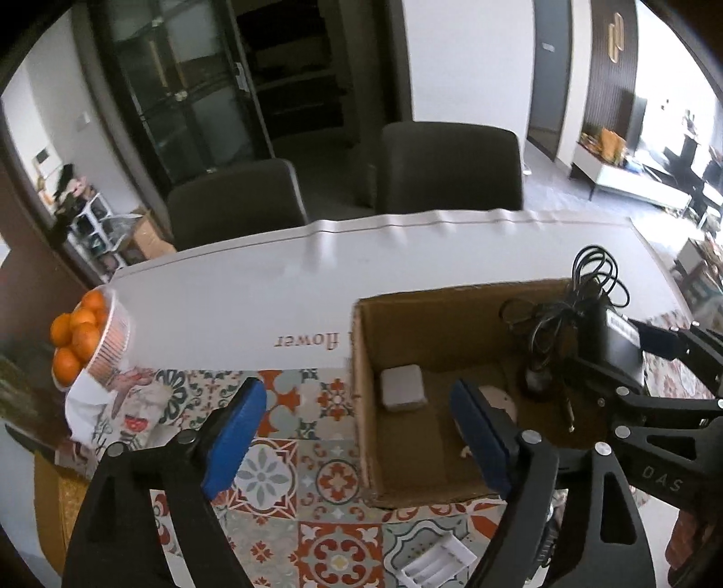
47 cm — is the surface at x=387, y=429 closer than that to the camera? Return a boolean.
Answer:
true
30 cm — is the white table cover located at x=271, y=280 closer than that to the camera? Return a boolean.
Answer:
false
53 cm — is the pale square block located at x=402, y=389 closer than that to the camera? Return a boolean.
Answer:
true
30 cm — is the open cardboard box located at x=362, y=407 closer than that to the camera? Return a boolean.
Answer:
true
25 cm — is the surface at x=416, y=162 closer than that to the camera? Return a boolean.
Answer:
false
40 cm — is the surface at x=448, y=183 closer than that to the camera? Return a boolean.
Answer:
false
